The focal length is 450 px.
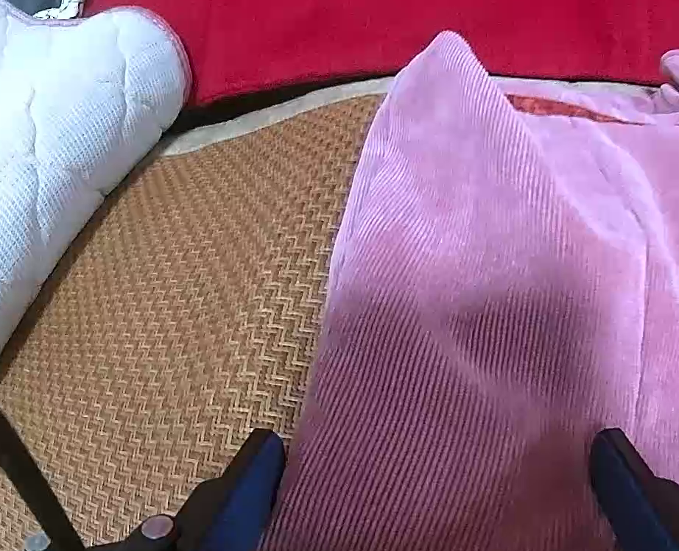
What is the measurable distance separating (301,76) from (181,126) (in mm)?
135

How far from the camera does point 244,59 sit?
16.88 inches

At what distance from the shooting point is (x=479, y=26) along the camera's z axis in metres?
0.34

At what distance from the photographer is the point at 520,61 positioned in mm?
335

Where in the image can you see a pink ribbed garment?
(619, 277)

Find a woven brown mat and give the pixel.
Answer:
[157, 308]

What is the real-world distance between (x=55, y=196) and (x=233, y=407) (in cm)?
23.8

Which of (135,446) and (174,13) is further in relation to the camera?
(174,13)

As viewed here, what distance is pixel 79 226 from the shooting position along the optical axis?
12.90 inches

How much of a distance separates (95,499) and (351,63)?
0.40 meters

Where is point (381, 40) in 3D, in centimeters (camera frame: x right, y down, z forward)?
(2.9, -22.0, 38.2)

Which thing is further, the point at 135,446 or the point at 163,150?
the point at 163,150

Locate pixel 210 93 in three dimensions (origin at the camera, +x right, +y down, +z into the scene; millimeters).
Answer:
(-147, -195, 450)

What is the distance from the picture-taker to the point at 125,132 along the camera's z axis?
14.09 inches

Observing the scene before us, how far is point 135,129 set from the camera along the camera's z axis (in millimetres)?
367

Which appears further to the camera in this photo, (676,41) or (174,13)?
(174,13)

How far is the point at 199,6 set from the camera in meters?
0.41

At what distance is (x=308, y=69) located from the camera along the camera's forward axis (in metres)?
0.41
